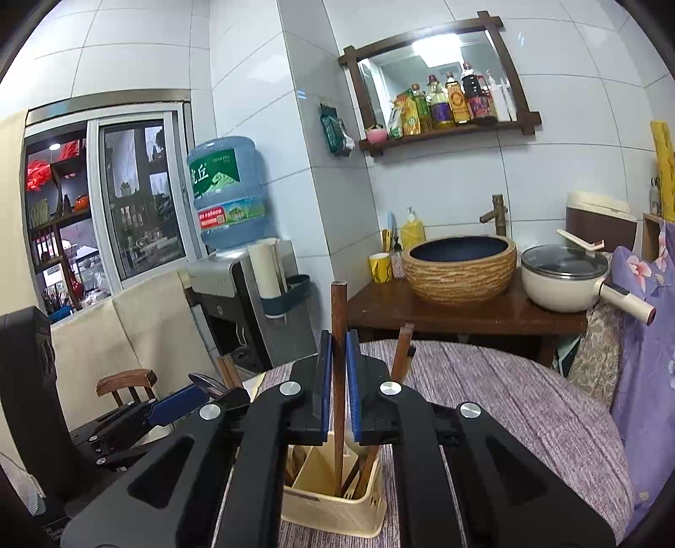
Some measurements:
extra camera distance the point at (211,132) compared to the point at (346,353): 0.863 meters
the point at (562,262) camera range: 0.490 meters
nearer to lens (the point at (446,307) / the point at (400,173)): the point at (446,307)
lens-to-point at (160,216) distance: 0.879 meters
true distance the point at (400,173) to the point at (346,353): 1.066 meters
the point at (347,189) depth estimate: 0.970 meters
